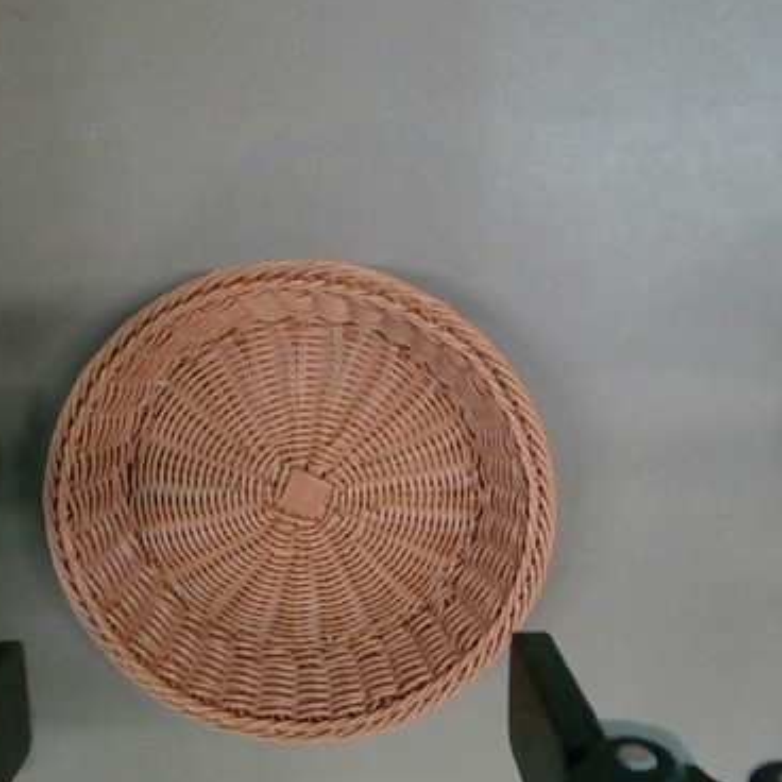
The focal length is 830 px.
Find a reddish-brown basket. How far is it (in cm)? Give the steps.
Pixel: (302, 487)
Edges: (45, 500), (553, 500)
Size in the image = 553 - 45 = 508 px
True size ≈ 29.0 cm
Depth = focal length * true size / size in the image = 830 * 29.0 / 508 = 47.4 cm
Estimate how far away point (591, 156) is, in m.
0.488
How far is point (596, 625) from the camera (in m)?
0.554
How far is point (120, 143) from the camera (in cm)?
47.9
